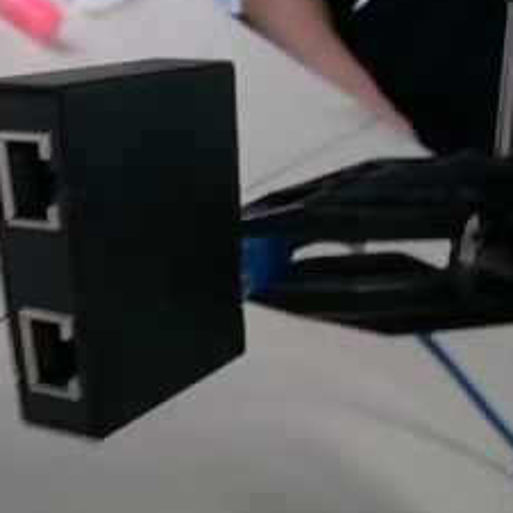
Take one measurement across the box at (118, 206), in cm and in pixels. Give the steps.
True size ≈ 5.6 cm
Endpoints: (101, 67), (145, 412)
Size in the image = √((145 - 101)² + (412 - 67)²) = 348 px
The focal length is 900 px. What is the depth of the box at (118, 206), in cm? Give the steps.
Depth = focal length × true size / size in the image = 900 × 5.6 / 348 = 14.5 cm
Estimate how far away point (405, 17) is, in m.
0.83
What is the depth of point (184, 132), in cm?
14.5
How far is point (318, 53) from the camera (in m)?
0.85
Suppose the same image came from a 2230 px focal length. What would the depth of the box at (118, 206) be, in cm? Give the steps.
Depth = focal length × true size / size in the image = 2230 × 5.6 / 348 = 35.9 cm
